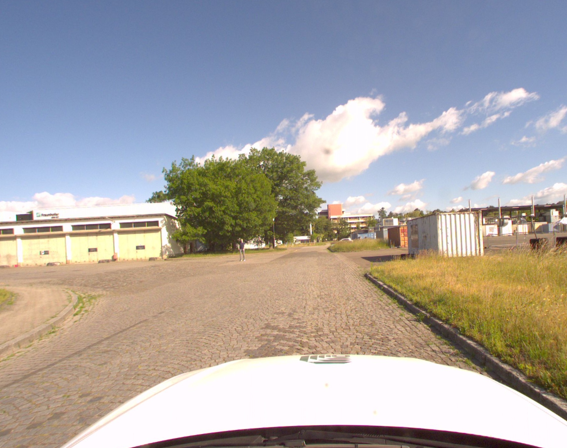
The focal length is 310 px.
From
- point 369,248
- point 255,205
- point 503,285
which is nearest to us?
point 503,285

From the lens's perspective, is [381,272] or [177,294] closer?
[177,294]

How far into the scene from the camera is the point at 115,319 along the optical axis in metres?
7.36

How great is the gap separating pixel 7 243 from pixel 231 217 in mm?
28347

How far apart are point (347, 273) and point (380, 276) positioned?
11.3ft

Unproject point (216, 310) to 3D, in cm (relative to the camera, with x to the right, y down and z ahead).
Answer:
(-152, 199, 732)

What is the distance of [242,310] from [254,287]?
3641 millimetres

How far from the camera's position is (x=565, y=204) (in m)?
66.3

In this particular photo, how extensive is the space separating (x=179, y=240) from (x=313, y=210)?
72.0 ft

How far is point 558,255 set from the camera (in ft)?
21.5

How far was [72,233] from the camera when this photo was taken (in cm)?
4154

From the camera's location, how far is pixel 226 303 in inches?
314

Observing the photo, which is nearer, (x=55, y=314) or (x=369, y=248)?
(x=55, y=314)

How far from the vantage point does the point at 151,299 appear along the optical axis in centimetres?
1001

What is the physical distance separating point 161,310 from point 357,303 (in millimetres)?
4788

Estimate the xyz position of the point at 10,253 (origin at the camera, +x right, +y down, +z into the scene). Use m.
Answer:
(-33.53, 3.81, 42.73)

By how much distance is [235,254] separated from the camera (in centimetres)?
4212

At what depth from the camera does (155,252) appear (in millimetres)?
40717

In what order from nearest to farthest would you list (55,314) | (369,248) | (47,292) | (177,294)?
(55,314) → (177,294) → (47,292) → (369,248)

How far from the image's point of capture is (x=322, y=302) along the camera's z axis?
7.42m

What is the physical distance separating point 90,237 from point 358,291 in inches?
1651

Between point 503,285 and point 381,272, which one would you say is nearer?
point 503,285

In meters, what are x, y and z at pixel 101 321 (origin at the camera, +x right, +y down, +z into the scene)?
(-4.06, 2.18, 7.42)
